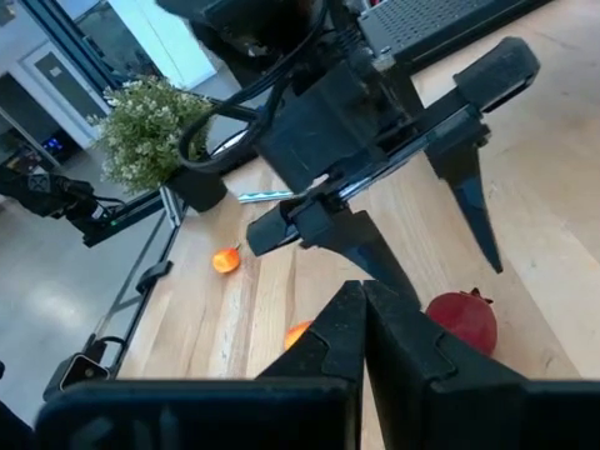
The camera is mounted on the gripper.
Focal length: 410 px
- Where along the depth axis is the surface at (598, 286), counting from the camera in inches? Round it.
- 10 in
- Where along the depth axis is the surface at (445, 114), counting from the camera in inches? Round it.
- 8 in
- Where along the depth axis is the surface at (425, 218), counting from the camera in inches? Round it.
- 15 in
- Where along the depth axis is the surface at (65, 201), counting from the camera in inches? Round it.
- 31 in
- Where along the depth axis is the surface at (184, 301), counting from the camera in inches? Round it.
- 20 in
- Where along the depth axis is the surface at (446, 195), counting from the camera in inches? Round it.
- 15 in
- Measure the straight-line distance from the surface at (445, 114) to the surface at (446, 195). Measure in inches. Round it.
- 8 in
